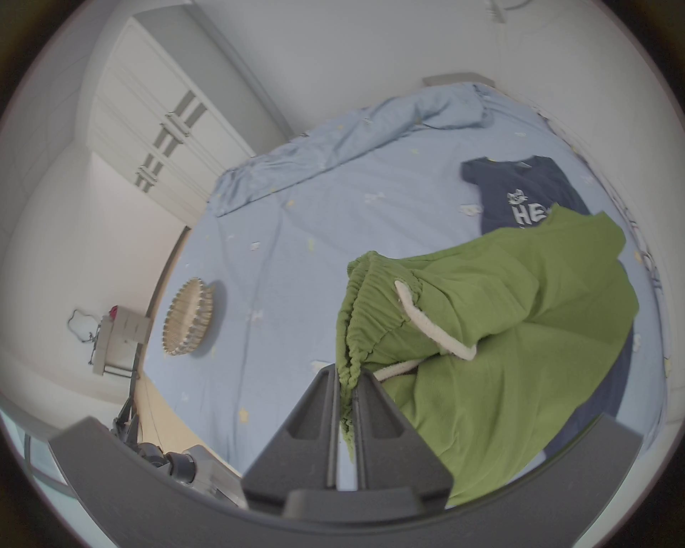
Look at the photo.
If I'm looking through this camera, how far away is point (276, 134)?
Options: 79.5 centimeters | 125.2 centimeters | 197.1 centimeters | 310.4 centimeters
125.2 centimeters
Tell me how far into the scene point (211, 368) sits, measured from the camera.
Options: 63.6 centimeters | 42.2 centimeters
42.2 centimeters
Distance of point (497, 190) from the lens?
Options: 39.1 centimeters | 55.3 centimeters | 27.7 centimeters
27.7 centimeters
